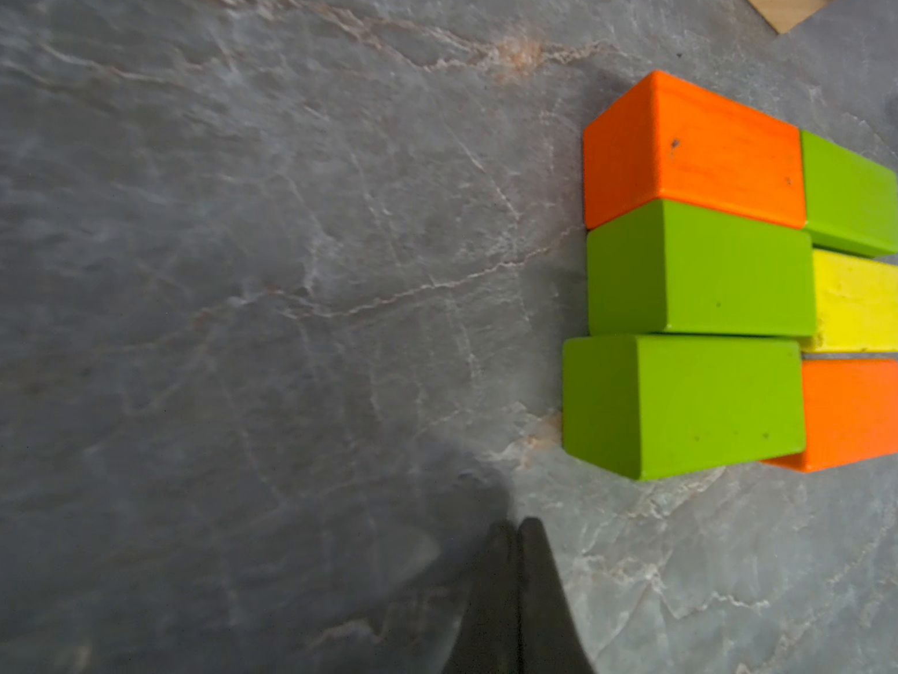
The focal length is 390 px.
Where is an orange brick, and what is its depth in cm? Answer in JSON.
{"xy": [675, 144], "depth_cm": 9.4}
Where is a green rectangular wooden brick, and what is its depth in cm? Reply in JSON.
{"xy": [853, 206], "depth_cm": 12.7}
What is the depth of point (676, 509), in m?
0.125
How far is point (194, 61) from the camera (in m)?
0.079
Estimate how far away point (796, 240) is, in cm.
11.2
